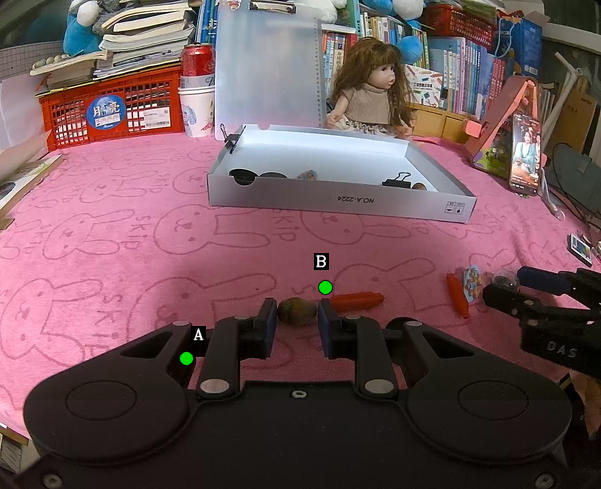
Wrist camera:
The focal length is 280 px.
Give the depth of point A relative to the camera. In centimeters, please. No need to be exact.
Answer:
8
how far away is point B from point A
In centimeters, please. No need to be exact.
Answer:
13
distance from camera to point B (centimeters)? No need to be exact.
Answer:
20
